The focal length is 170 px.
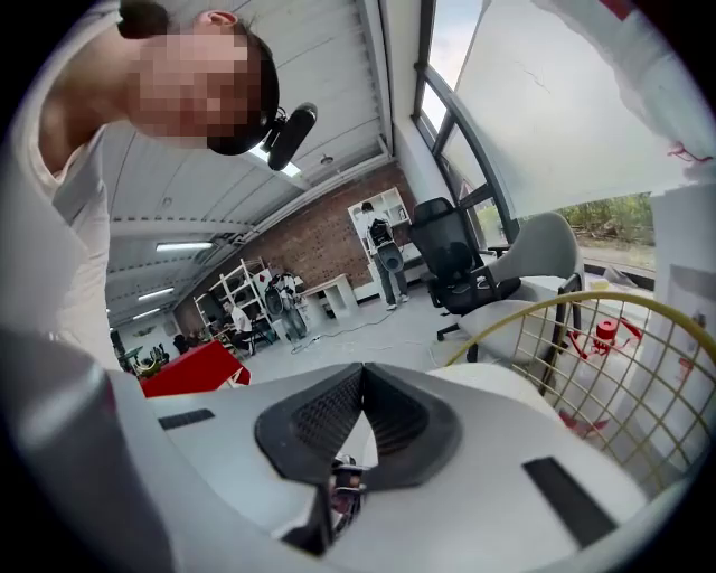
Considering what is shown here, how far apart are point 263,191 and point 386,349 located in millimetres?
3372

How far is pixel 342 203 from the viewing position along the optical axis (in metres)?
3.215

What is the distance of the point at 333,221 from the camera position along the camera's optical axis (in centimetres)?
333.4

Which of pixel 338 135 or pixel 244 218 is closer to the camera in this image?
pixel 338 135

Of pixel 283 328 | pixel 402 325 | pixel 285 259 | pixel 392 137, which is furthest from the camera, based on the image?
pixel 285 259

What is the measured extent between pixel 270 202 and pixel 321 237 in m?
1.396

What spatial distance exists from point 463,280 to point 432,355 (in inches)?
24.72

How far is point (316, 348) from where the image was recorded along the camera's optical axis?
223.3 cm

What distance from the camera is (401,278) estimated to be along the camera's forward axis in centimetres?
260.7

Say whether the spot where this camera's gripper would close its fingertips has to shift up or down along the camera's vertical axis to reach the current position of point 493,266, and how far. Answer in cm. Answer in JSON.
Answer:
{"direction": "up", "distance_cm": 13.0}

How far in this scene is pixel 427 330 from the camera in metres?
1.552

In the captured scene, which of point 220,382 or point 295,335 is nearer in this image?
point 220,382

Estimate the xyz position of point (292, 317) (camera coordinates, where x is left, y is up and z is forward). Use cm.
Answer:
(126.5, -63.1, 287.0)

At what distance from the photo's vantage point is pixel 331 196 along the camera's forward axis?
10.569 feet

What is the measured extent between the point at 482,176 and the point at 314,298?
3.406 m

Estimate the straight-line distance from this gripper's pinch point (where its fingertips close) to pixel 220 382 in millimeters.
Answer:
1255

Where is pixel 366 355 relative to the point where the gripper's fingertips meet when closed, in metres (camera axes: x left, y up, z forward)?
(-0.042, -0.679, 1.501)

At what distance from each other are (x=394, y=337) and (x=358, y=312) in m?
1.371

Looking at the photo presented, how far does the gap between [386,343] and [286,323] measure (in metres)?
2.018

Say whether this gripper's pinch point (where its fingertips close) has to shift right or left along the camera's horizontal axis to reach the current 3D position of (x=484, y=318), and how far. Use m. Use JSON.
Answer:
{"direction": "right", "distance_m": 0.550}

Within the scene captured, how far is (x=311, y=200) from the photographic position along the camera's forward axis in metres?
3.276

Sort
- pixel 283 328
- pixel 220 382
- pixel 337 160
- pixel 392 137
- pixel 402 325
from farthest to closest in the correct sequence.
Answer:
pixel 283 328
pixel 337 160
pixel 392 137
pixel 402 325
pixel 220 382

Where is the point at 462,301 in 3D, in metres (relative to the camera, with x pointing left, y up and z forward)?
(-0.567, -0.110, 0.874)

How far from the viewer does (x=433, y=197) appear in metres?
1.991

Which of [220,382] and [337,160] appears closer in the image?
[220,382]

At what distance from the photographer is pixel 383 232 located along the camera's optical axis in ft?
7.685

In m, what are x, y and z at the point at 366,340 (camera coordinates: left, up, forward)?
(-0.041, -0.680, 1.895)
